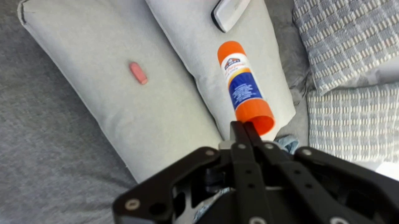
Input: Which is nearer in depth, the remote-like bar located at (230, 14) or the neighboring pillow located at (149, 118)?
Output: The remote-like bar is closer.
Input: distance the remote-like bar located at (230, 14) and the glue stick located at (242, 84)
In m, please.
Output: ~0.409 metres
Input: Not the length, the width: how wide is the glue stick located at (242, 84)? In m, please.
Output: The glue stick located at (242, 84): about 0.024 metres.
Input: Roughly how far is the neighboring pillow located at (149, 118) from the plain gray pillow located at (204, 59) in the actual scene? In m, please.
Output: Estimated: 0.216 metres.
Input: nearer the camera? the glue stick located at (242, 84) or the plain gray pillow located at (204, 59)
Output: Closer: the glue stick
